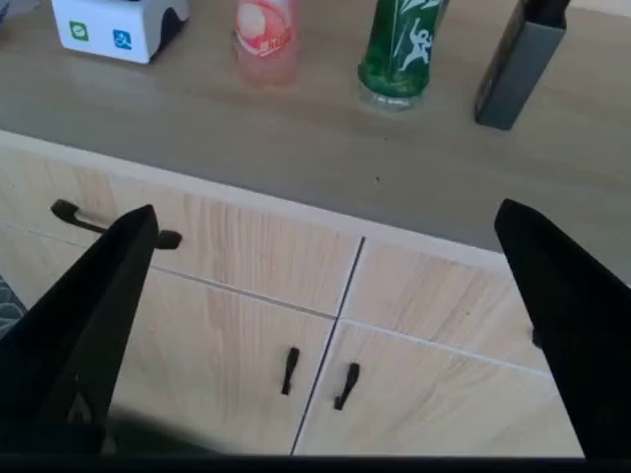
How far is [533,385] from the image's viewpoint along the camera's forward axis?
0.47 meters

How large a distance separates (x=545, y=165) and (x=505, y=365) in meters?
0.20

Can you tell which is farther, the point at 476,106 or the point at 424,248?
the point at 476,106

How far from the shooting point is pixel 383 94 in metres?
0.41

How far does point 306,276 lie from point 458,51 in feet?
1.06

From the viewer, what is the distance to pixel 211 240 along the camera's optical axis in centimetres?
36.7

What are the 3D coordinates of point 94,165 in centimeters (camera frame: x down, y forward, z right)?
(-5.7, 34.5, -17.8)

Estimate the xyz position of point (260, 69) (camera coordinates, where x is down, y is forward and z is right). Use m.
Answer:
(-0.156, 0.405, -0.052)

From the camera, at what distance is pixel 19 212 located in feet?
1.30

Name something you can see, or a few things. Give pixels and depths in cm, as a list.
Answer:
- pink bottle (268, 34): 37.6 cm

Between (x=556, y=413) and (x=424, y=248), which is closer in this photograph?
(x=424, y=248)

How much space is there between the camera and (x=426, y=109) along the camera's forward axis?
0.43 m

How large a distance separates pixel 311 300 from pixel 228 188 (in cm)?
13.2

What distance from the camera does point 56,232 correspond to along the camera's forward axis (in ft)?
1.36

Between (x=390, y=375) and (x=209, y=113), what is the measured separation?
13.35 inches

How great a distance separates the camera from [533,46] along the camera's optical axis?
0.36 metres

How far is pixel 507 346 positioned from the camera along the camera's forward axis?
411 millimetres

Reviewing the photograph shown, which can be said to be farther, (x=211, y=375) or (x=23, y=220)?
(x=211, y=375)
